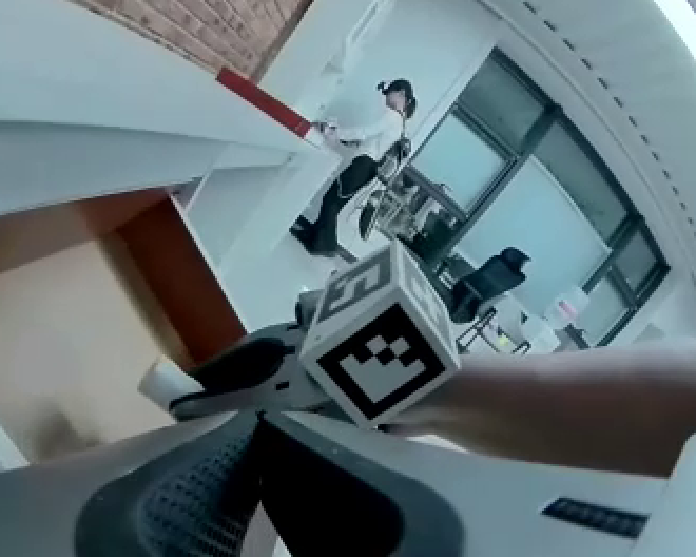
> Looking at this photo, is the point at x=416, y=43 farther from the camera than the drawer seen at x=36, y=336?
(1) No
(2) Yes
2
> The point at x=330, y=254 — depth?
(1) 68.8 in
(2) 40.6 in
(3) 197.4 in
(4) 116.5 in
4
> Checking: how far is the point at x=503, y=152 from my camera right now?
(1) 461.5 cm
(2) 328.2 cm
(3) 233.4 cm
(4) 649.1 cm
2
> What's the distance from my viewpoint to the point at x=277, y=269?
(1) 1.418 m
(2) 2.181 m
2
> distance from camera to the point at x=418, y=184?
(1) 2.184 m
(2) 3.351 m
2
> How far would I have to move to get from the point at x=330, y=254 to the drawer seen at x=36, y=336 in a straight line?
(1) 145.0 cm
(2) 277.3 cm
2
